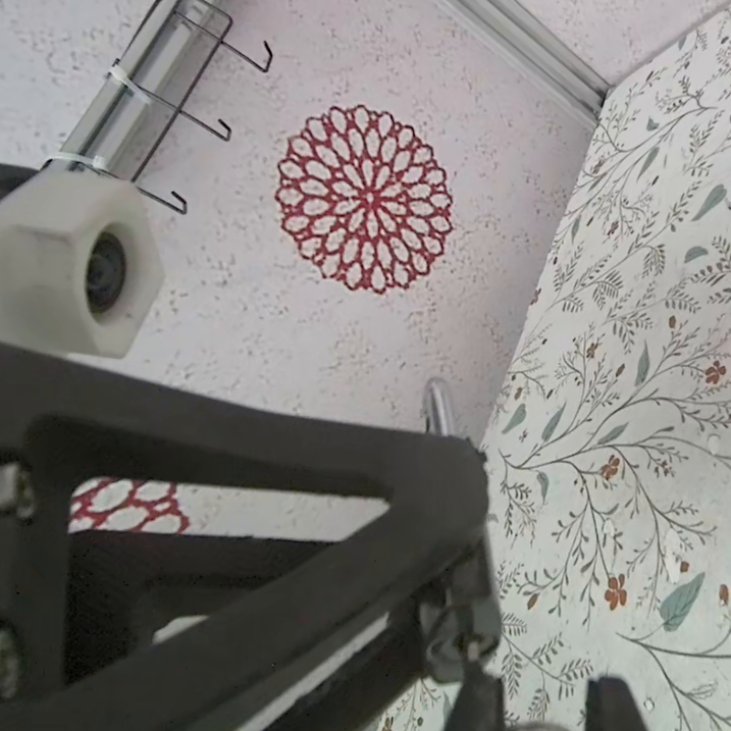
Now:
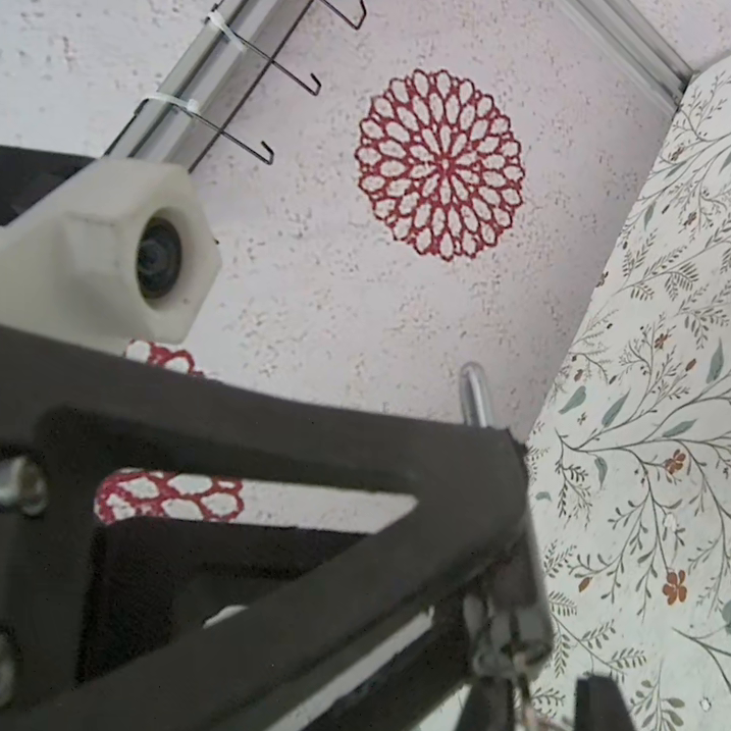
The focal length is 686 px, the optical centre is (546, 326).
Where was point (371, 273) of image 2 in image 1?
[302, 314]
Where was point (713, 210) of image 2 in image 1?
[633, 217]
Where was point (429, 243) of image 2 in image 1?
[360, 277]
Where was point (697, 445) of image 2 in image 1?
[630, 448]
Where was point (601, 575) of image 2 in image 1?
[547, 590]
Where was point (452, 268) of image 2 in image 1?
[385, 300]
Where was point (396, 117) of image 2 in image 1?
[315, 156]
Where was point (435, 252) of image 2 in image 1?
[367, 286]
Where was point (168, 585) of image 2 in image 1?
moved
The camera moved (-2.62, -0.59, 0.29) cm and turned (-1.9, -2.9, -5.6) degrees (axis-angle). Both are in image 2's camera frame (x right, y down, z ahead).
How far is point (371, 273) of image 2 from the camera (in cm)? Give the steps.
Match in image 1: (302, 314)
Lens distortion: small
With the camera's turn undone = (302, 314) rotated by (1.9, 2.9, 5.6) degrees = (343, 270)
Shift in x = 343 - 371 = -28 px
Pixels from centre = 343 - 546 = -203 px
Depth = (focal length * move right - pixels from centre * move ahead) / shift = (686 * (-2.62) - (-203) * 0.29) / (-28) = (-1797.32 - (-58.87)) / (-28) = -1738.45 / (-28) = 62.1 cm
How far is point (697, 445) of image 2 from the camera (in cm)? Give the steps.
Match in image 1: (630, 448)
Lens distortion: small, but non-square pixels can throw off triangulation
Depth by eye: about 42.0 cm
